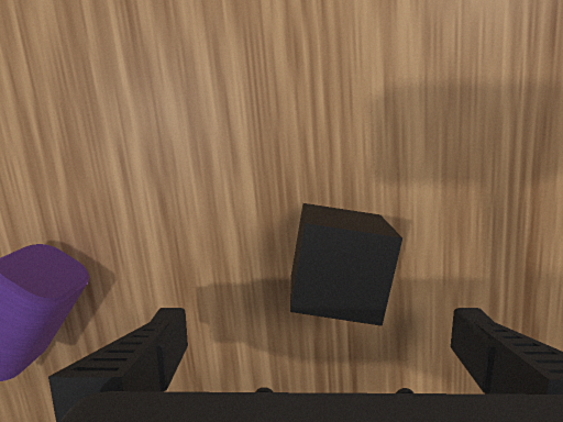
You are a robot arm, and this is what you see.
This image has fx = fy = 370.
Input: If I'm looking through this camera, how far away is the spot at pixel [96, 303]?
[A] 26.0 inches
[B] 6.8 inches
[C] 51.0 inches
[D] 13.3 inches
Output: [B]
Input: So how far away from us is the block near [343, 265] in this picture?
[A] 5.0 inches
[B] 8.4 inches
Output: [A]
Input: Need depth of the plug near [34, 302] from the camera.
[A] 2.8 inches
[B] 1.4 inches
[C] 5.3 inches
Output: [C]
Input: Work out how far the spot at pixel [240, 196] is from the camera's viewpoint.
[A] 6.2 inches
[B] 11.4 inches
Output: [A]
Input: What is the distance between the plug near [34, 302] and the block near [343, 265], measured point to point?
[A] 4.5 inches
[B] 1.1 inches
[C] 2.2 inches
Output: [A]
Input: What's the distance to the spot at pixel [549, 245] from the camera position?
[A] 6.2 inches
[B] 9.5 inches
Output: [A]
